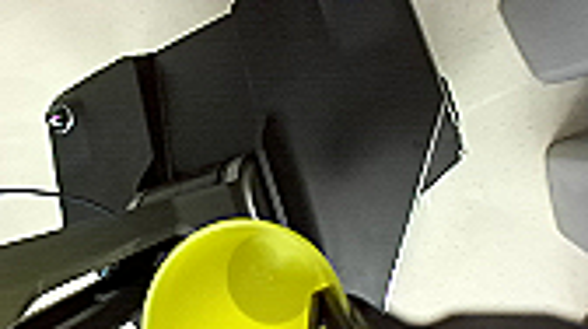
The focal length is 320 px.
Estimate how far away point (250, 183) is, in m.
0.359
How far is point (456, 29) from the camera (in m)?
0.627
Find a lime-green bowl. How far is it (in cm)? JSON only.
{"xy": [239, 281], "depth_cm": 17.7}
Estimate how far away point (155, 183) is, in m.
0.505
